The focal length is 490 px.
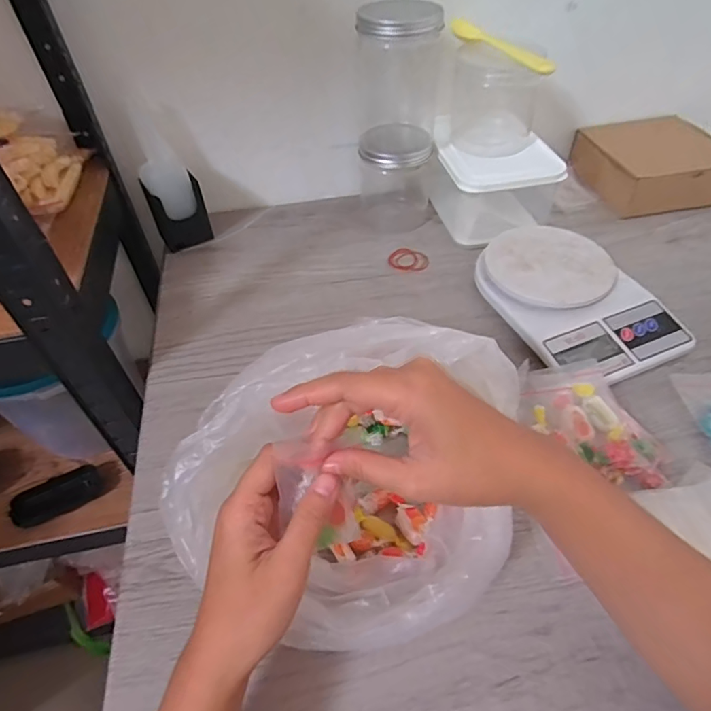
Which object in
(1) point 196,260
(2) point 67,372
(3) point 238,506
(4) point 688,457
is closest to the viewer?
(3) point 238,506

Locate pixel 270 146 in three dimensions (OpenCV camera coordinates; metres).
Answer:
(-0.115, -0.283, 0.660)

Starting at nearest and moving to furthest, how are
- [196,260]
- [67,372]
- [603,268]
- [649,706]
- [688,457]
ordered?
[649,706] < [688,457] < [67,372] < [603,268] < [196,260]

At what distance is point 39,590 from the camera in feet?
2.809

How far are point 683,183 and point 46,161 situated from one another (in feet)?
2.370

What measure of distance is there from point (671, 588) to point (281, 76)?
0.645m

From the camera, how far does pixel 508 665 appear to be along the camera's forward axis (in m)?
0.306

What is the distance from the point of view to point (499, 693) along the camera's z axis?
0.976ft

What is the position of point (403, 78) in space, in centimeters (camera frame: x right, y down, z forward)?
(5.5, -31.9, 56.2)

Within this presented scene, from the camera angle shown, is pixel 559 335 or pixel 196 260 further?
pixel 196 260

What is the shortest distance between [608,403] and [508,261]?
19.0 centimetres

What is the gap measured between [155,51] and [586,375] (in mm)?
582

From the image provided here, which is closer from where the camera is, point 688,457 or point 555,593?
point 555,593

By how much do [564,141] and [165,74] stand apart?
53.9 centimetres

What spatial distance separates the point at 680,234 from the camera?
0.608 metres

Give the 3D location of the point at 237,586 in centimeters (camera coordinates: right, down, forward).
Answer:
(-5.8, 11.3, 23.8)

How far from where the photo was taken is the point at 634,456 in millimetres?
372

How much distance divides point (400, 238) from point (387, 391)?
436 mm

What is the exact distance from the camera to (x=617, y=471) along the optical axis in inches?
14.67

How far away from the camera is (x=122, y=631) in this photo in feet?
1.092

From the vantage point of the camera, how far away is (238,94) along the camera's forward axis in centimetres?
61.6

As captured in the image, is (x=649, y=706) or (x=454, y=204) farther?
(x=454, y=204)

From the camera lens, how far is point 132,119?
0.588 m
